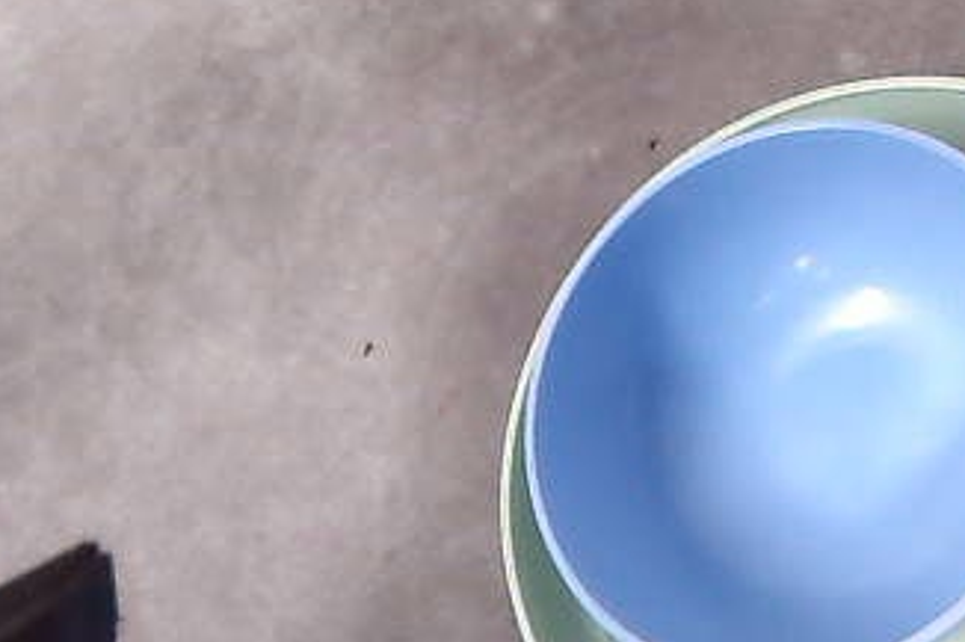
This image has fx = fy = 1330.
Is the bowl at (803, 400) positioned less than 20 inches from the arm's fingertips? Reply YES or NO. YES
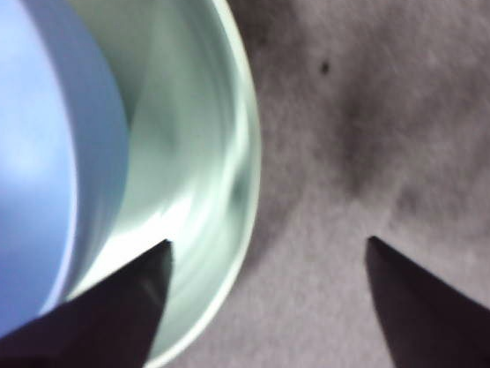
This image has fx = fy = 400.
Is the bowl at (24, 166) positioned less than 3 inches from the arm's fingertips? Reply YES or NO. NO
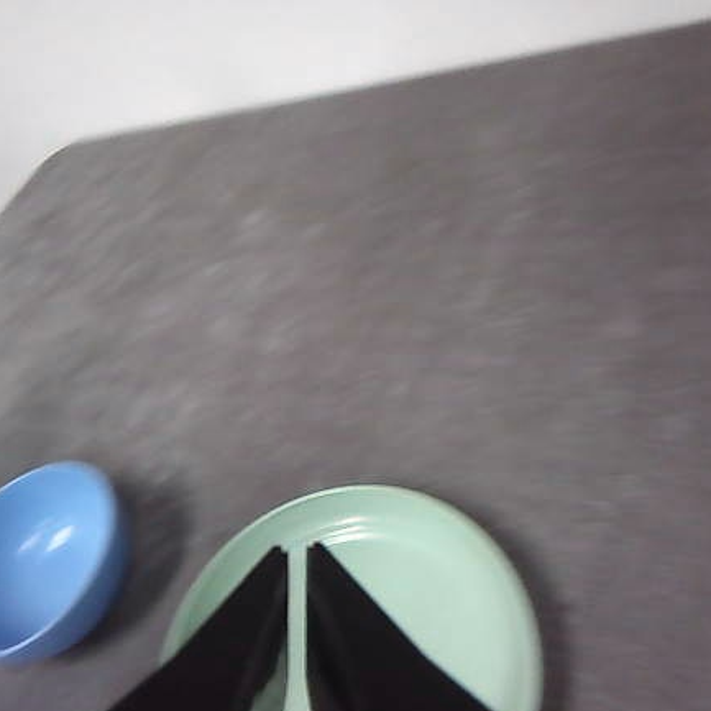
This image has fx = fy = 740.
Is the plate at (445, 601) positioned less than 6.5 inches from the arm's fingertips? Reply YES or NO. NO
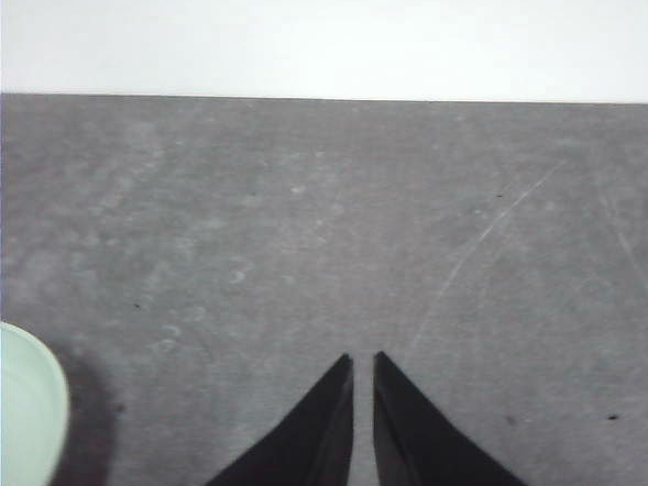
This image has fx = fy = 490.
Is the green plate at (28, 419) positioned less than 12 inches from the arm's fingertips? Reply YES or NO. YES
